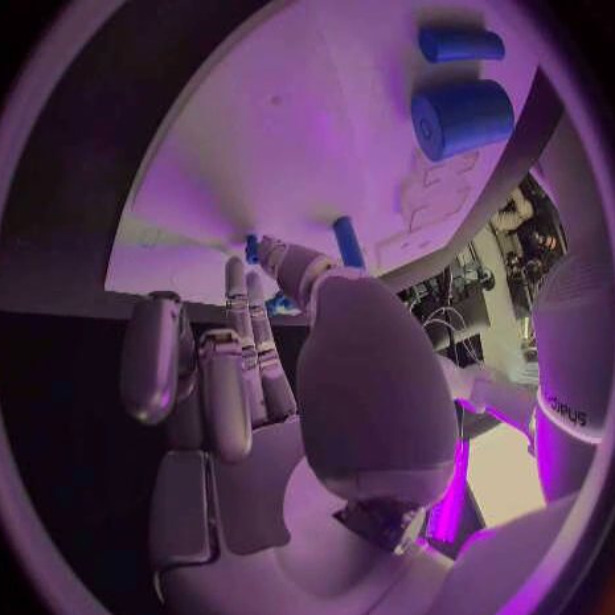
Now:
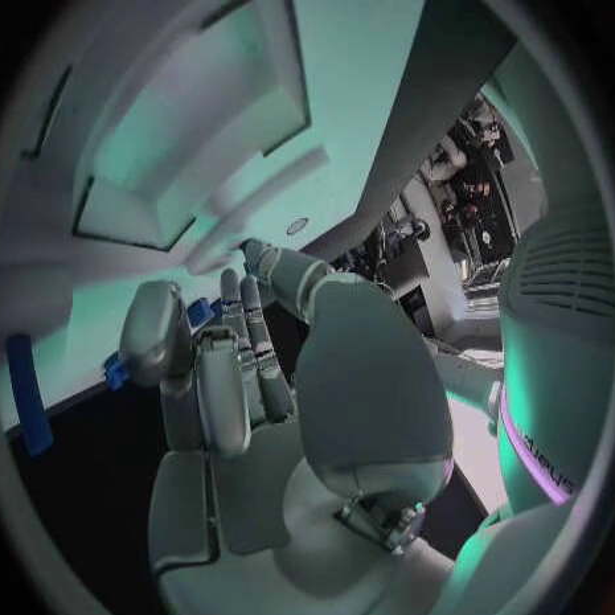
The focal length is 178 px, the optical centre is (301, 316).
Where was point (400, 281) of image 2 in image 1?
[462, 325]
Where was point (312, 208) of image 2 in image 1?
[431, 238]
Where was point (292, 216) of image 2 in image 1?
[424, 239]
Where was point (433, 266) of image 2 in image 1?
[495, 318]
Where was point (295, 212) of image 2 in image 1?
[426, 238]
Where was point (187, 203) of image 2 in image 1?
[422, 221]
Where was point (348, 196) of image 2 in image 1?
[446, 235]
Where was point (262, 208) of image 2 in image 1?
[421, 231]
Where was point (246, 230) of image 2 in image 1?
[410, 239]
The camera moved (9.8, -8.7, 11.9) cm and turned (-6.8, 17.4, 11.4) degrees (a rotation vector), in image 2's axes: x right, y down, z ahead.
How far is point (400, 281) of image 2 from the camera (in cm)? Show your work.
Same point in image 1: (462, 325)
Lens distortion: too large to triangulate
Depth: about 137.0 cm
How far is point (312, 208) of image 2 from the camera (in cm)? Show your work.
Same point in image 1: (431, 238)
Lens distortion: too large to triangulate
Depth: about 15.0 cm
